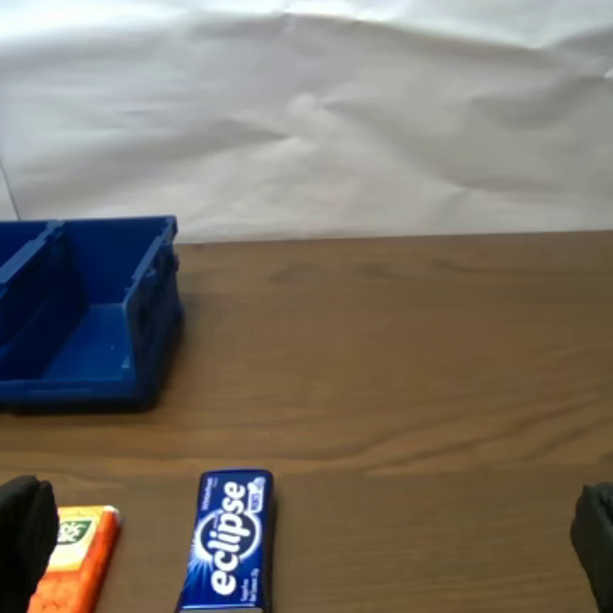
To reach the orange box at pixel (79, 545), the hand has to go left.
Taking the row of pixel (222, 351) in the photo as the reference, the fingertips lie below it.
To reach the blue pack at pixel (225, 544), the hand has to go left.
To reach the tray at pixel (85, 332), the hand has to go left.
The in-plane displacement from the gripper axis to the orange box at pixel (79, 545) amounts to 119mm left and 152mm down.
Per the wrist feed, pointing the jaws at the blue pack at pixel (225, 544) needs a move down.
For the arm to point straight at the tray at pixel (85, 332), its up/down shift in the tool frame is 159mm down.
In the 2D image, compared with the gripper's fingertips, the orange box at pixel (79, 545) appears lower.
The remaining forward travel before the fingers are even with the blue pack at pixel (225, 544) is 104mm.
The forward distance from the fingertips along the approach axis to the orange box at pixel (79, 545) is 107mm.
